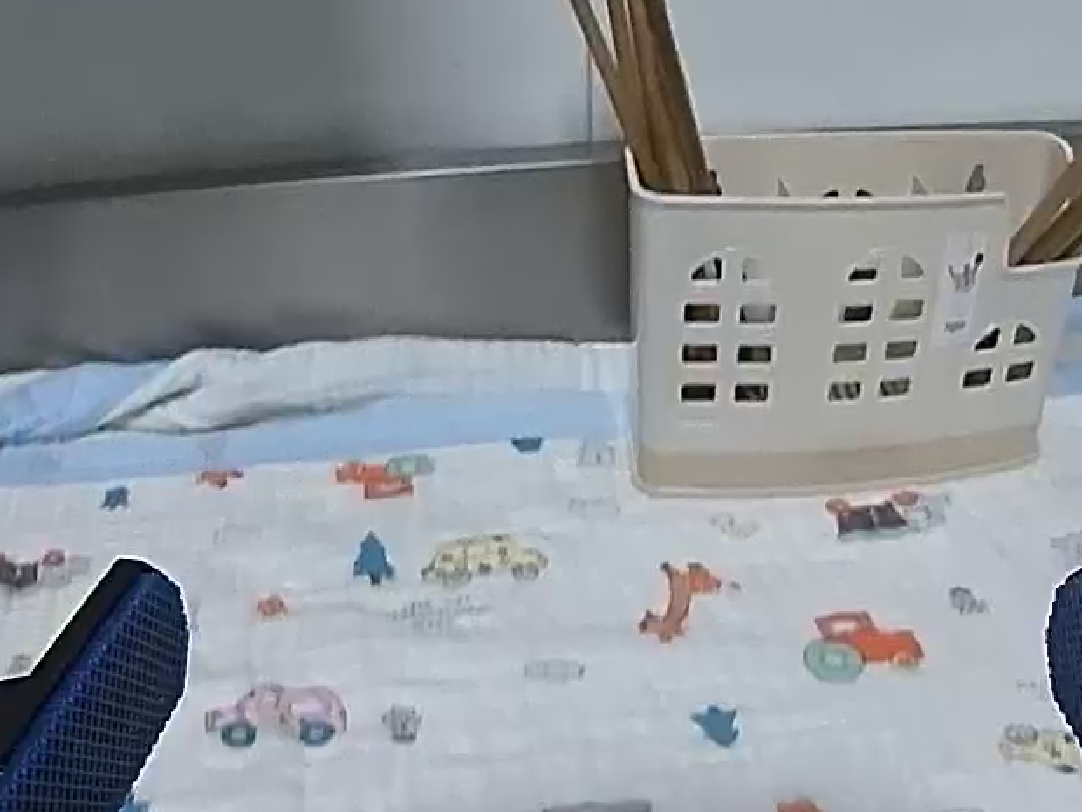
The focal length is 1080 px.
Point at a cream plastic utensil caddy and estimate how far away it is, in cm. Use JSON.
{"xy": [833, 315], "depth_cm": 42.5}
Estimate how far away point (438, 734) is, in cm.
34.4
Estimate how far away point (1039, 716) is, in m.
0.34
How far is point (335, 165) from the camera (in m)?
0.51
